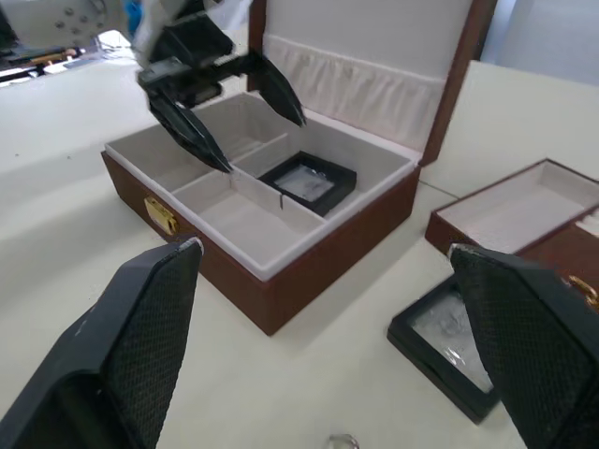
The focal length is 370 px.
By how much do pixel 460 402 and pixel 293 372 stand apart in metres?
0.094

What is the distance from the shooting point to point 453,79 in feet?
0.853

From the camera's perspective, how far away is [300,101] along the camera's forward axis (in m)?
0.377

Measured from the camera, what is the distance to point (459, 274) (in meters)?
0.098

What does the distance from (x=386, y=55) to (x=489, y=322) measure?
275 millimetres

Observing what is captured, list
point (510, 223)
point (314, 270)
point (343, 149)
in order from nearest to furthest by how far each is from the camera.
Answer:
point (314, 270) < point (510, 223) < point (343, 149)

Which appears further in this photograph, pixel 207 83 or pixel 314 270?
pixel 207 83

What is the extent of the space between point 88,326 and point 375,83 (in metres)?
0.306

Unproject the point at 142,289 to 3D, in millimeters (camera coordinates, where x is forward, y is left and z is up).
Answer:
(68, 29, -12)

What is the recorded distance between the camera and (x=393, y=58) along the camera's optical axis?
0.299 meters

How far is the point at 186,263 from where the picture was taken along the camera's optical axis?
90 mm

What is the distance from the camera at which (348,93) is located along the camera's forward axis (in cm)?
33.5

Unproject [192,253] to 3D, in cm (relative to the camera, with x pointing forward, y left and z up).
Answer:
(9.5, 2.7, -0.8)

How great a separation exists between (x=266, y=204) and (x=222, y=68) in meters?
0.120

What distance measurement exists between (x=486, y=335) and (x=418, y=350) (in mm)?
140

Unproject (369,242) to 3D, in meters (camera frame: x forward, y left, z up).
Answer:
(0.282, -0.055, -0.014)

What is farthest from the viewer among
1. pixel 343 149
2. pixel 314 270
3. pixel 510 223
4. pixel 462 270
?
pixel 343 149

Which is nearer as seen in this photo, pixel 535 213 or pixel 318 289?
pixel 318 289

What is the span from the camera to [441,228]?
0.280 metres

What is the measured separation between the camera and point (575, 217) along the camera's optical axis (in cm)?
27.2

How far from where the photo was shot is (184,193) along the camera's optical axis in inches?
12.35

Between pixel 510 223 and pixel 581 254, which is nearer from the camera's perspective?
pixel 581 254

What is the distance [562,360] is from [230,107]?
38.1cm
